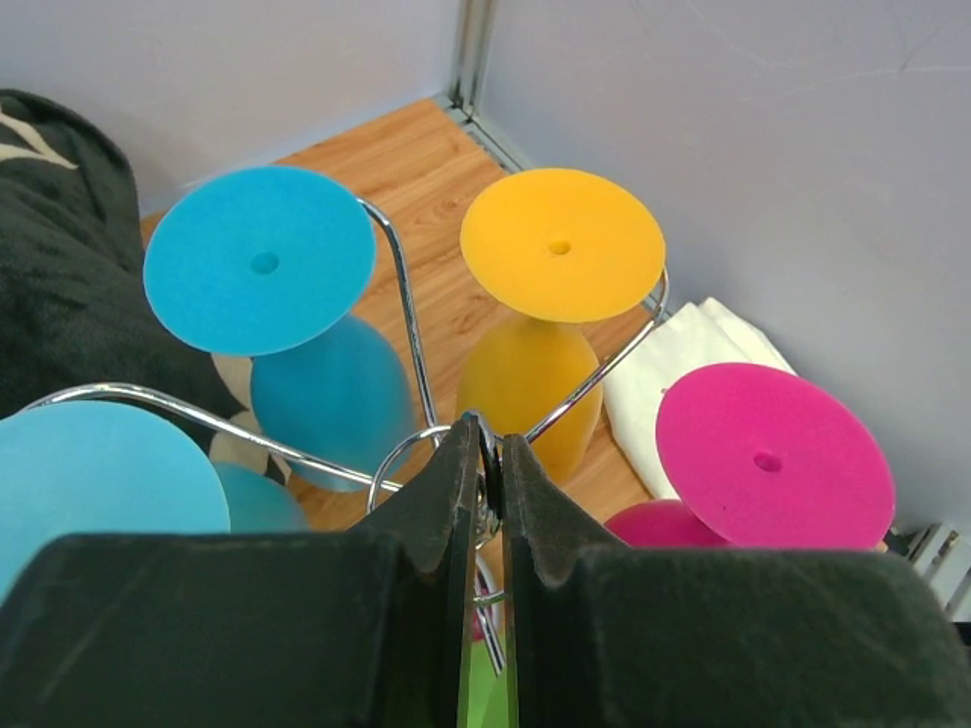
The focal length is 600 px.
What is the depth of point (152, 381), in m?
0.32
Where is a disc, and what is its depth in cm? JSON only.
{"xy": [562, 243], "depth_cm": 22.0}
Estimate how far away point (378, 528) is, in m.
0.08
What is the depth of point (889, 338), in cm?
51.8
